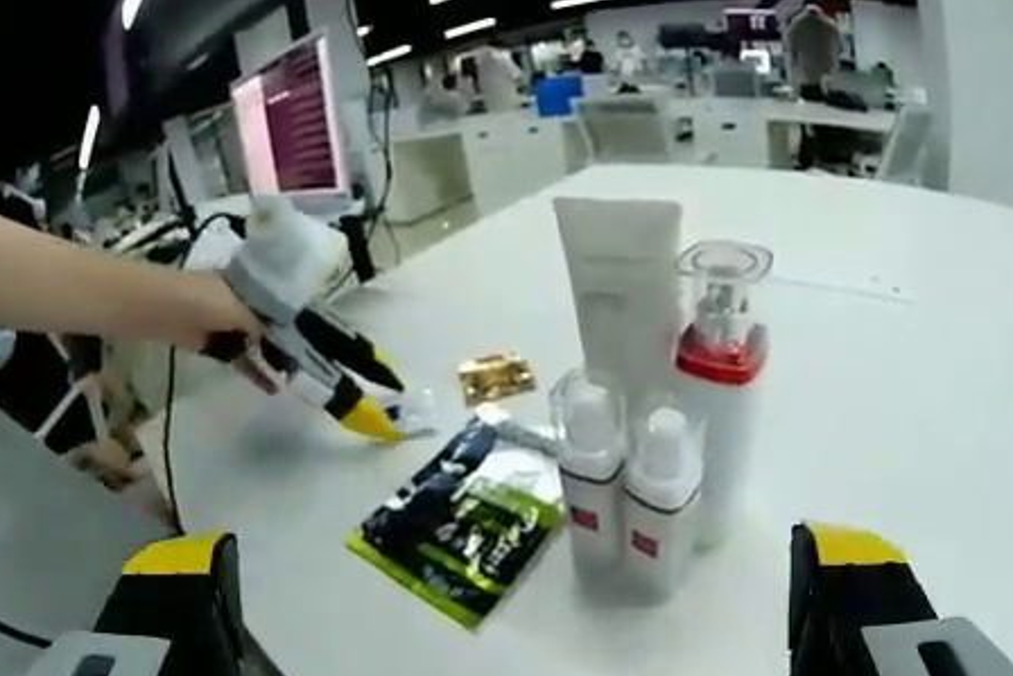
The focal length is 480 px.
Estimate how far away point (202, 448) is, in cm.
40.7
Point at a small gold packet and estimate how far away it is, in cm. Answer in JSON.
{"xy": [491, 378], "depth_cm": 43.8}
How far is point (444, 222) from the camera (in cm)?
360.7
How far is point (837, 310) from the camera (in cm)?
41.8
